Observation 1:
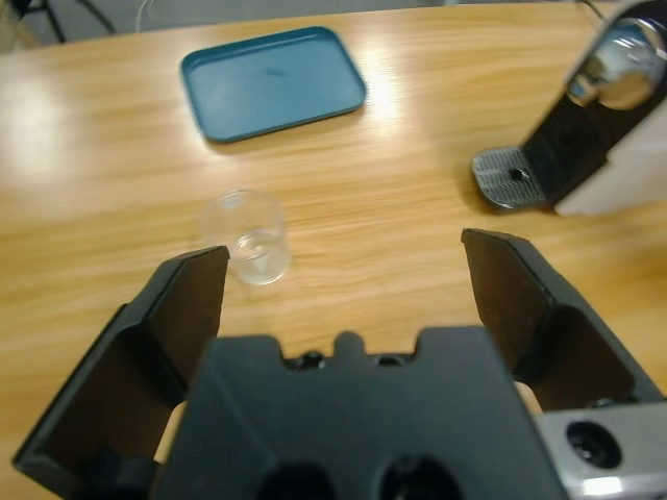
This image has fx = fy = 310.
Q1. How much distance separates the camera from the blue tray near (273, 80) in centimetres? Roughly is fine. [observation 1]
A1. 44cm

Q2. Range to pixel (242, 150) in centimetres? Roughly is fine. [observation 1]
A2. 40cm

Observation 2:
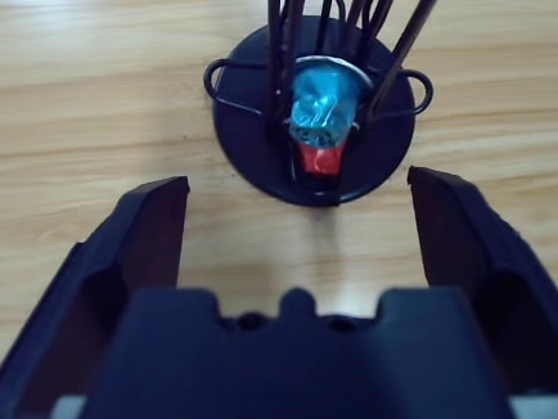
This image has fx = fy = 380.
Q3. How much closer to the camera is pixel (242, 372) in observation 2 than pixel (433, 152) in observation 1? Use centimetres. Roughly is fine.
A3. 37cm

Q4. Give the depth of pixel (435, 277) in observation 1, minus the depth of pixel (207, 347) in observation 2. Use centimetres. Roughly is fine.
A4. 30cm

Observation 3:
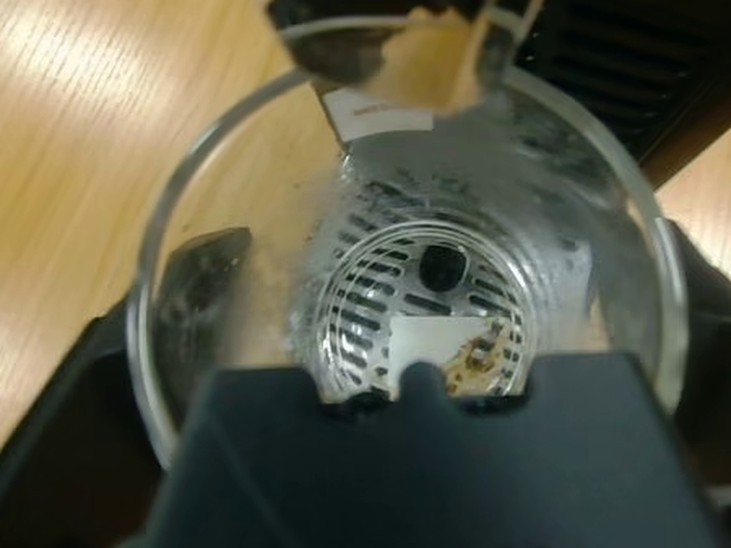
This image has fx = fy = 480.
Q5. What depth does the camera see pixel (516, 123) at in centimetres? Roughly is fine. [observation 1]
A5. 44cm

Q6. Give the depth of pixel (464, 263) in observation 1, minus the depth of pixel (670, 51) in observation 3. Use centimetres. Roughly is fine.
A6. 30cm

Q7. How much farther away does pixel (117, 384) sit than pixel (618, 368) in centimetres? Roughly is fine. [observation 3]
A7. 3cm

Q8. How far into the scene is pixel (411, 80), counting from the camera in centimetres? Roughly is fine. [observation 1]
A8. 46cm

